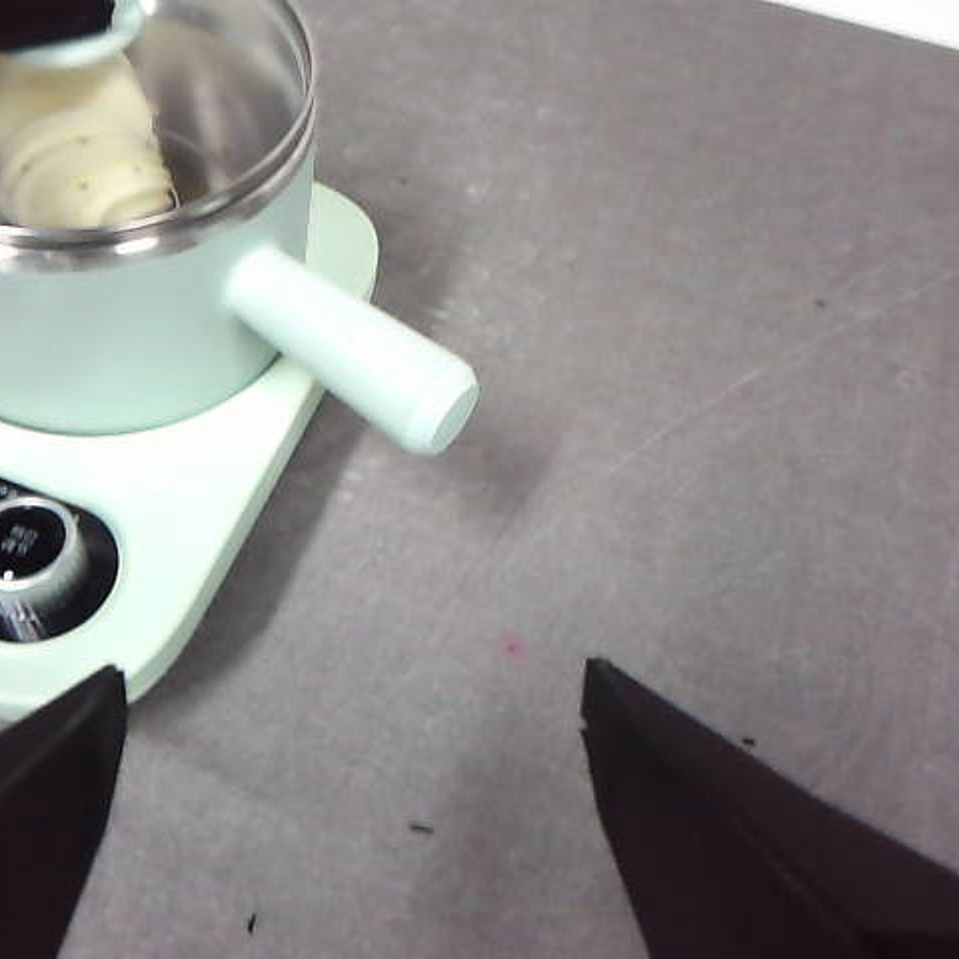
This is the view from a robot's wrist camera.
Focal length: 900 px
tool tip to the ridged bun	237 mm
